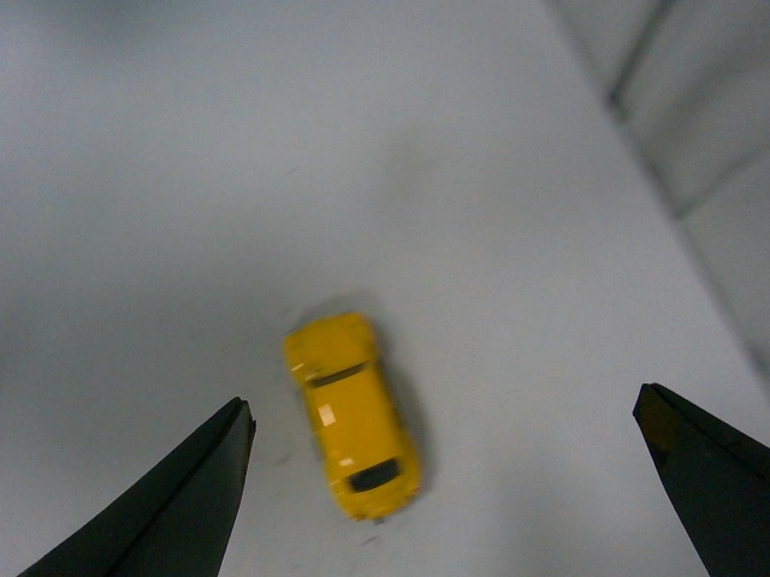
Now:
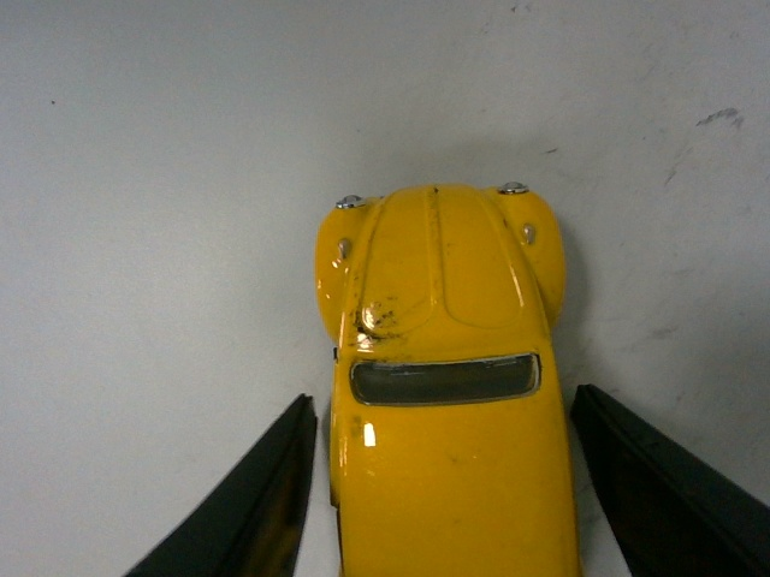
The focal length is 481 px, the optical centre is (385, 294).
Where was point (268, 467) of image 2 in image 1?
on the gripper
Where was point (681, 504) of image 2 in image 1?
on the gripper
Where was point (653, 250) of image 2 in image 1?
out of view
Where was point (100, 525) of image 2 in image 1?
out of view
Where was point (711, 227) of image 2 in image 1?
out of view
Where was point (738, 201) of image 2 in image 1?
out of view
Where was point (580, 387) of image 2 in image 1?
on the gripper
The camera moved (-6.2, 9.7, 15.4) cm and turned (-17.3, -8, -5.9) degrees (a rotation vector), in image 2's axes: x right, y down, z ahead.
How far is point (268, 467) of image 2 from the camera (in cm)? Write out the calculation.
Match in image 1: it moves with the camera, so can't triangulate
Depth by eye: about 7.3 cm
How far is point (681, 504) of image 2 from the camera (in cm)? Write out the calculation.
Match in image 1: it moves with the camera, so can't triangulate
Depth by eye: about 6.8 cm
